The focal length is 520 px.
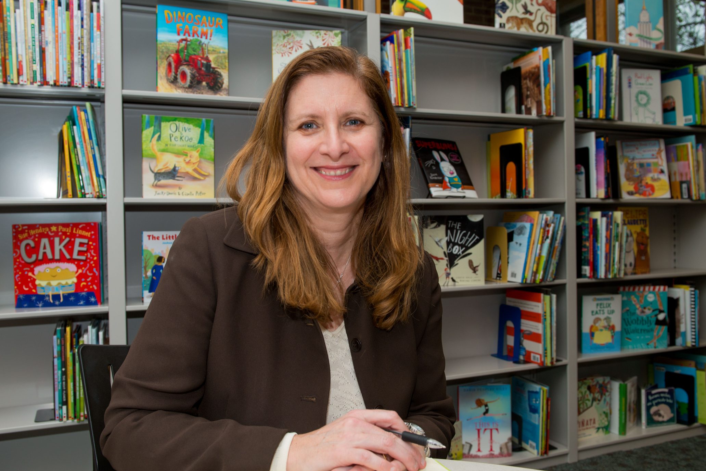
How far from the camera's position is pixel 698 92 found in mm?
3046

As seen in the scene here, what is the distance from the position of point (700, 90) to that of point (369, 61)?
2707mm

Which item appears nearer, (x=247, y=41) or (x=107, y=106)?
(x=107, y=106)

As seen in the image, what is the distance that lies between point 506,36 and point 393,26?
63 cm

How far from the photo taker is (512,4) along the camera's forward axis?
2.71 meters

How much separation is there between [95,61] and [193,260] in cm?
131

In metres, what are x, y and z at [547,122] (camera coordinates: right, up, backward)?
(1.03, 0.60, -2.76)

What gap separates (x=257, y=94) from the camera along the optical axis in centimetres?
257

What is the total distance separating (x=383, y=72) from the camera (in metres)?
2.36

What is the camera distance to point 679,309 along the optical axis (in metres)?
3.07

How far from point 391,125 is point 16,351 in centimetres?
192

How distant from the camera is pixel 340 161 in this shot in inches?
46.4

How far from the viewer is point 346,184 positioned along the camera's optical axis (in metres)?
1.18

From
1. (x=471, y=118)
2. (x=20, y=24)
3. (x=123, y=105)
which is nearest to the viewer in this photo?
(x=20, y=24)

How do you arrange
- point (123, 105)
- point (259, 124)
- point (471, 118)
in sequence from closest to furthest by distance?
point (259, 124)
point (123, 105)
point (471, 118)

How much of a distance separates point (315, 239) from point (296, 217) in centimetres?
7

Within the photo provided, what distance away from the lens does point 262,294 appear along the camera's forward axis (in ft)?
3.71

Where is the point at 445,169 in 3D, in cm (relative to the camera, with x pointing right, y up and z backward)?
(46, 33, -263)

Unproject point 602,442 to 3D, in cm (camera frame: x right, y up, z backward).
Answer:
(135, -112, -287)

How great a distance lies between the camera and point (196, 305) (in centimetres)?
105

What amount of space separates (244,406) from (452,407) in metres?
0.49

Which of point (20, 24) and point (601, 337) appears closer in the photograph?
point (20, 24)
